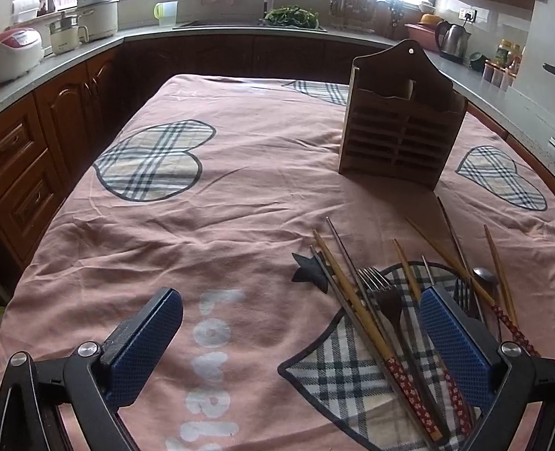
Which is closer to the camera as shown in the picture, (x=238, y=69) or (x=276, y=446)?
(x=276, y=446)

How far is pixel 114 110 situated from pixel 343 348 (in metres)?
1.55

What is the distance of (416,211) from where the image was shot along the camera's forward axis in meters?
0.32

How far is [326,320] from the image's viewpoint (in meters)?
0.22

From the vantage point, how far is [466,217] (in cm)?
32.0

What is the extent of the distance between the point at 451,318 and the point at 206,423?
160mm

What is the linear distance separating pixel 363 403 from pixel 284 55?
1.45m

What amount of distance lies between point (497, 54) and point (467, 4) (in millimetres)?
561

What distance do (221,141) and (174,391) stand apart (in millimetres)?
336

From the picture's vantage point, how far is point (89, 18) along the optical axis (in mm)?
1016

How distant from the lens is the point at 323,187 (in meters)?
0.34

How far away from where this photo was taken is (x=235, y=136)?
0.42 metres

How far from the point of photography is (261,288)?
0.776ft

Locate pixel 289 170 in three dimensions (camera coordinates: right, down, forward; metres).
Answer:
(0.014, -0.068, 0.359)

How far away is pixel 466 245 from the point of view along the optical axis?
0.28 meters

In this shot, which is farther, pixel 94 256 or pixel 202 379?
pixel 94 256

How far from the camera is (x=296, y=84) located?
63.5 centimetres

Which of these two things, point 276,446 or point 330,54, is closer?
point 276,446

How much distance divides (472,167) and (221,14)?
1.80 meters

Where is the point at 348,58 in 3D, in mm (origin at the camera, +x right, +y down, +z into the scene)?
(347, -831, 1252)

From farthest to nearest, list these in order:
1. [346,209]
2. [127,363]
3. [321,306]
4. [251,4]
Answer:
1. [251,4]
2. [346,209]
3. [321,306]
4. [127,363]

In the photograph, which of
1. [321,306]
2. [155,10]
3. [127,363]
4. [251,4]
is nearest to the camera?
[127,363]

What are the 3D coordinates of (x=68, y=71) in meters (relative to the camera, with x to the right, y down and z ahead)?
(-0.855, -0.586, 0.813)
